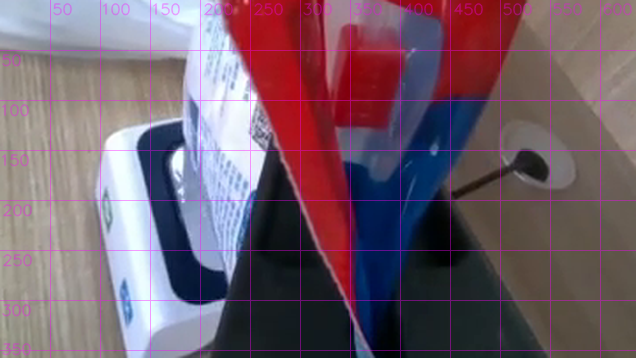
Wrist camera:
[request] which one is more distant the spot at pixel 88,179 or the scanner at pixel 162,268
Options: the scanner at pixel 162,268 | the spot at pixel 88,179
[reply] the spot at pixel 88,179
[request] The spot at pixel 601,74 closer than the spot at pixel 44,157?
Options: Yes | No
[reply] No
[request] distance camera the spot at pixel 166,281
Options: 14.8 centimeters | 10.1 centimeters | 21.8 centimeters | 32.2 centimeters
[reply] 21.8 centimeters
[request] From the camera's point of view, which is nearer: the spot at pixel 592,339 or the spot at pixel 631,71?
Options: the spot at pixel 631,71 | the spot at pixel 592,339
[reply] the spot at pixel 592,339
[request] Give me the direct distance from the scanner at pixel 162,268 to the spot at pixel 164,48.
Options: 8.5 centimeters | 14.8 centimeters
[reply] 14.8 centimeters
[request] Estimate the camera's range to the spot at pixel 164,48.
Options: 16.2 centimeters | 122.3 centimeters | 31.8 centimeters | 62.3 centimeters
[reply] 31.8 centimeters
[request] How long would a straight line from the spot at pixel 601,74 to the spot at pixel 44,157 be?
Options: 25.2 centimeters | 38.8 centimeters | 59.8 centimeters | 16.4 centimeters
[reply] 38.8 centimeters
